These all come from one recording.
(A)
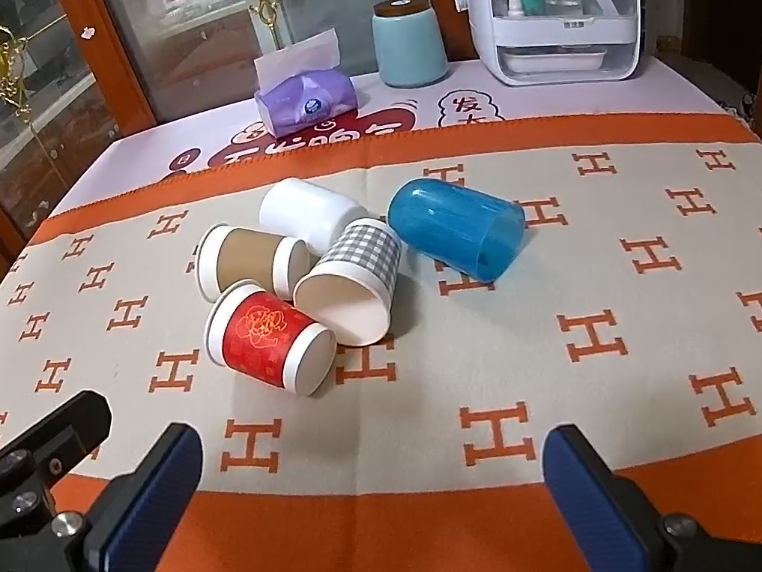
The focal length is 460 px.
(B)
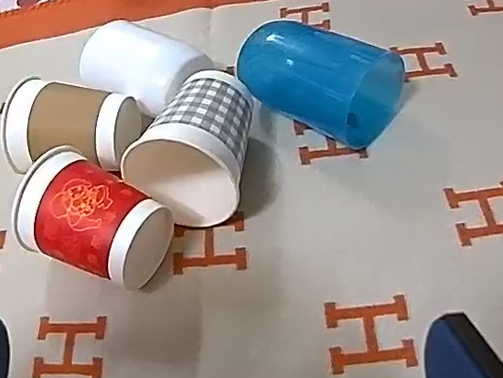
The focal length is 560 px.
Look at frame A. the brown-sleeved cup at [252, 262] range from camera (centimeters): 37.4
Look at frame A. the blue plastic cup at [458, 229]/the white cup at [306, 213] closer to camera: blue plastic cup
